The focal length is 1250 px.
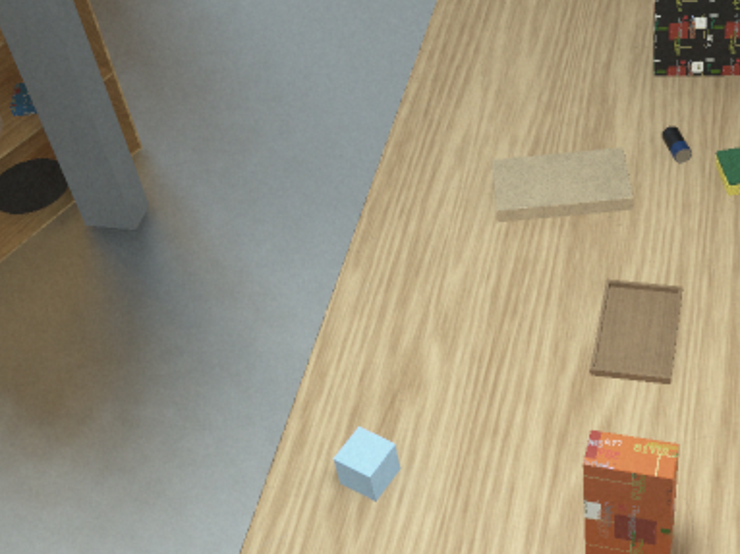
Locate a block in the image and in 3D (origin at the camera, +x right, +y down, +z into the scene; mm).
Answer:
(368,464), at (-1, 205, 1372)

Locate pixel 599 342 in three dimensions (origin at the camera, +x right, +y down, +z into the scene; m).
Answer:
(0.278, 0.080, 1.498)

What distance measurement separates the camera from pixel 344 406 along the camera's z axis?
1.49 meters

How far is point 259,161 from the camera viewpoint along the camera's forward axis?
290.9cm

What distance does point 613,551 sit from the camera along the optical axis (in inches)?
50.67

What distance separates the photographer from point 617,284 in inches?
61.04

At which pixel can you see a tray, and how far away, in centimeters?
(636, 332), 150.0 centimeters

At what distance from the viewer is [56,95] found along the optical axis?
2545 millimetres

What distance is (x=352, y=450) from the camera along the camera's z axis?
138.8 cm

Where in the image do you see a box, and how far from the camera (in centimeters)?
(561,184), 166.4 centimeters

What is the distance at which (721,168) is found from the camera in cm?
165.0

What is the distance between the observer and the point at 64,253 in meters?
2.79
